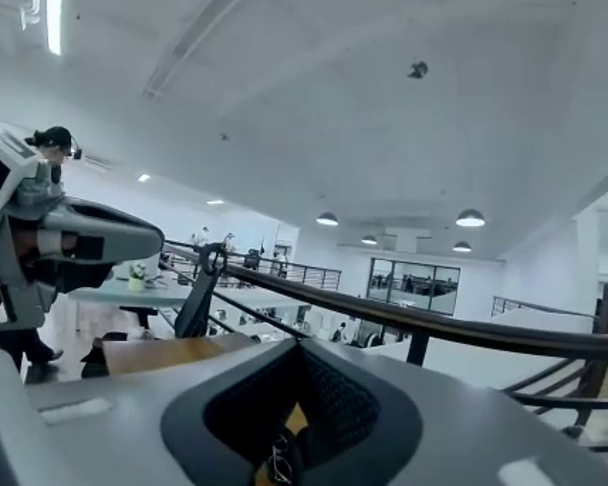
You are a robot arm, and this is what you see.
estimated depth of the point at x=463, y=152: 285 centimeters
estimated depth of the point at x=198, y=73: 240 centimeters
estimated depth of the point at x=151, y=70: 218 centimeters
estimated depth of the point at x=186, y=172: 419 centimeters
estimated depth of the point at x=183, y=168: 409 centimeters
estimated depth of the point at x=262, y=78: 251 centimeters
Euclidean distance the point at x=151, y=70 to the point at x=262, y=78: 168 centimeters
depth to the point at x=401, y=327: 69 centimeters
